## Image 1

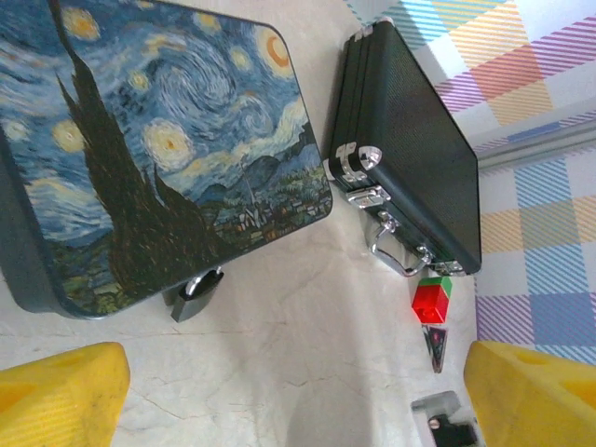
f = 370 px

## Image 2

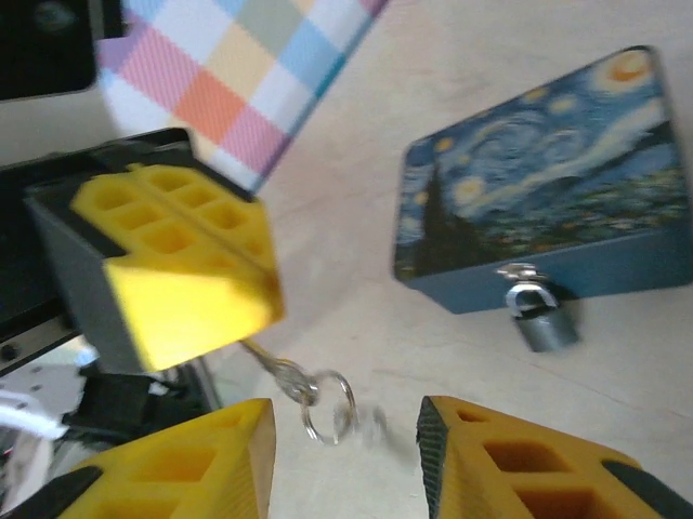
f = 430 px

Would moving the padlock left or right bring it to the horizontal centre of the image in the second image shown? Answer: left
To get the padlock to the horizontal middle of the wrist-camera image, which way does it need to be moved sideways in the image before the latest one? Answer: right
